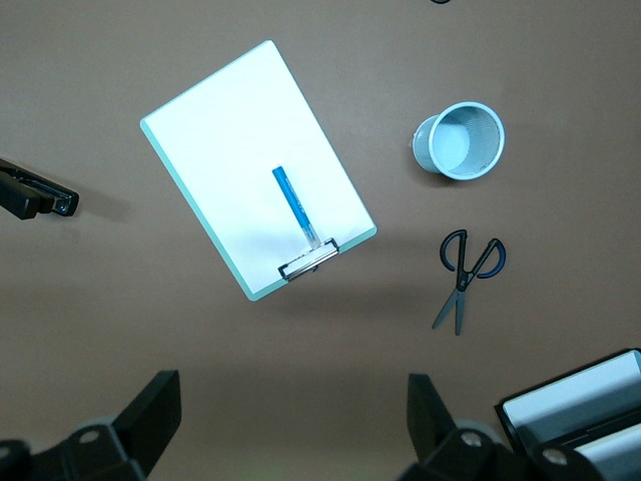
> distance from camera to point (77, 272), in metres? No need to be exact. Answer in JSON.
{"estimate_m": 0.59}
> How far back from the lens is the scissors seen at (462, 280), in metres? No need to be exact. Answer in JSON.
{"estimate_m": 0.58}
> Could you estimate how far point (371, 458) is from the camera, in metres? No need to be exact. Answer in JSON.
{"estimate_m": 0.64}
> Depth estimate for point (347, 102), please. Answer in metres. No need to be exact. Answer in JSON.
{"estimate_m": 0.54}
